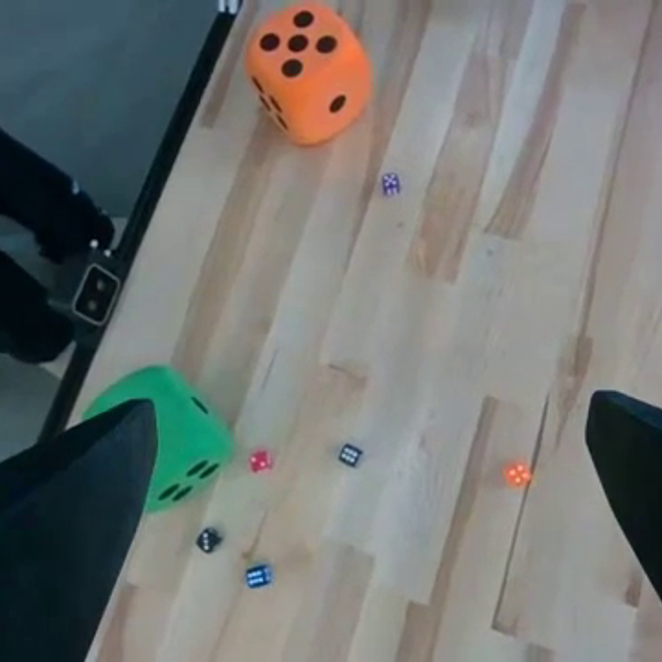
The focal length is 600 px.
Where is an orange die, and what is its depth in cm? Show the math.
Position in the image: (306, 54)
Endpoints: (259, 97), (361, 46)
Span in pixels = √((361 − 259)² + (97 − 46)²) = 114 px
True span ≈ 9.0 cm
Distance from the camera = focal length × true span / span in pixels = 600 × 9.0 / 114 = 47.4 cm
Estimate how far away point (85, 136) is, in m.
1.59
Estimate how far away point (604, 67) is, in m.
0.51
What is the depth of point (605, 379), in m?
0.44
